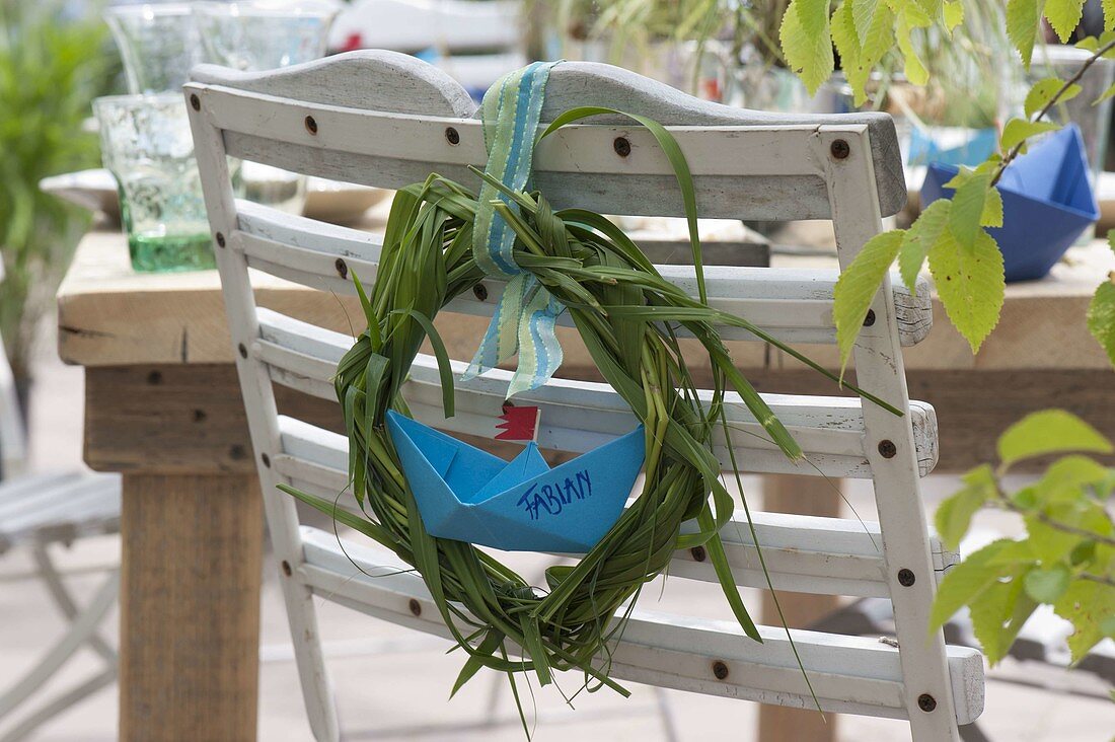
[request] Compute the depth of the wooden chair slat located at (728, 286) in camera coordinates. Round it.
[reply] Approximately 97 centimeters.
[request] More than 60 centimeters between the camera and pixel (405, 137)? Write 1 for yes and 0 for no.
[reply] 1
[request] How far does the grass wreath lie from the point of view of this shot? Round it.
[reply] Approximately 96 centimeters.
